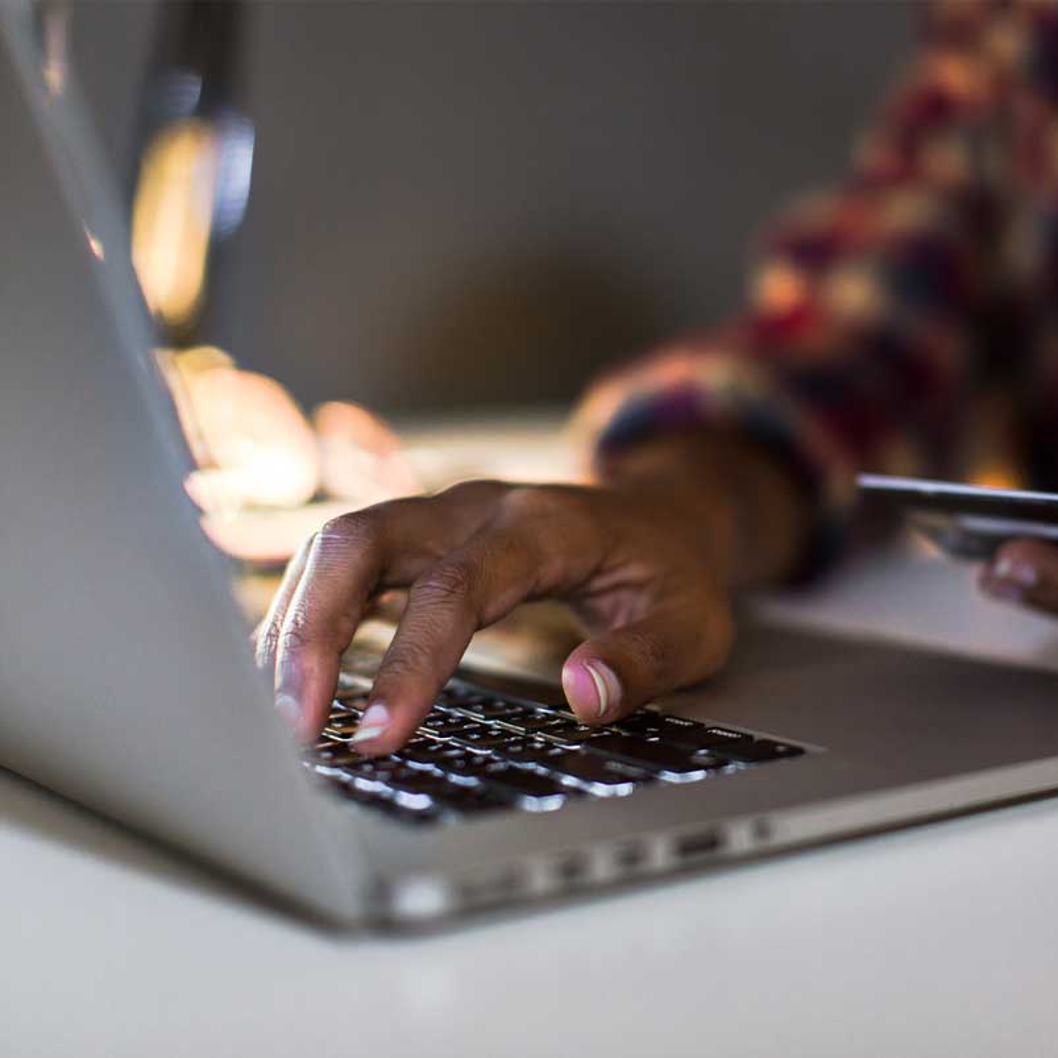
farther from viewpoint the credit card vs the laptop keyboard: the credit card
the keyboard key @ column 655, row 758 depth from viewpoint: 48.6 cm
pixel column 934, row 813 camera distance: 48.3 cm
the laptop keyboard @ column 522, row 755–the credit card @ column 1005, row 515 distance: 14.3 cm
camera depth of pixel column 98, row 843: 47.6 cm
spatial distance pixel column 934, row 813 to the keyboard key @ column 655, row 758: 5.9 cm
range to pixel column 29, row 432: 43.4 cm
pixel column 120, row 505 distance to camera: 42.1 cm
